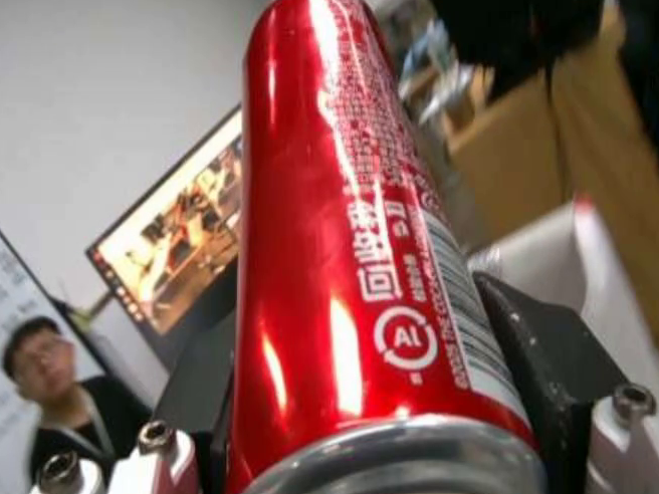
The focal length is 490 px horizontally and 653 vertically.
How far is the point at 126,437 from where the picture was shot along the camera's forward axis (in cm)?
175.9

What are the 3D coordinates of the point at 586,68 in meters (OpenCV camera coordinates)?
(0.674, -0.350, 1.290)

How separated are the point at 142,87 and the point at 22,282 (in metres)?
1.524

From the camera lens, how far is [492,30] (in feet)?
4.482

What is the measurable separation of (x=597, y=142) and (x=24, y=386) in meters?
1.816

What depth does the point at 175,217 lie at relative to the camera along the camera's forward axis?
50.89 inches

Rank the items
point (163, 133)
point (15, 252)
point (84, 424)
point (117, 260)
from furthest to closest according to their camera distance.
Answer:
1. point (163, 133)
2. point (15, 252)
3. point (84, 424)
4. point (117, 260)

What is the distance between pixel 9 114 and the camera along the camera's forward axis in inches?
107.75

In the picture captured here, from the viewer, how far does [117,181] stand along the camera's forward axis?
3171mm

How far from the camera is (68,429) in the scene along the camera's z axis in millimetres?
1626

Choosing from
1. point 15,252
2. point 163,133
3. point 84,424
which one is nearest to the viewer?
point 84,424

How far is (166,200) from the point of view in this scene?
128.8cm

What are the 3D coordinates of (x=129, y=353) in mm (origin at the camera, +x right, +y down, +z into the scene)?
(-1156, 466, 2782)

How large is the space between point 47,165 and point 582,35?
2764 mm

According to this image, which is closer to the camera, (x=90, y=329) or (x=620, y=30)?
(x=620, y=30)

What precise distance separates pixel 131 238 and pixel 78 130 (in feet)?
7.157

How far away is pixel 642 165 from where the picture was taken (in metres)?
1.332

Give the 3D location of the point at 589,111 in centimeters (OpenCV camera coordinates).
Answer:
(70.1, -27.2, 132.2)

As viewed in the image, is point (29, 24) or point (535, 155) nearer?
point (535, 155)

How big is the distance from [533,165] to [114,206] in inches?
101.15

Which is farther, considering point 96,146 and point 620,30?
point 96,146

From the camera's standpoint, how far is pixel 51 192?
9.136 feet

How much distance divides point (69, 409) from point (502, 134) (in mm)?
1556
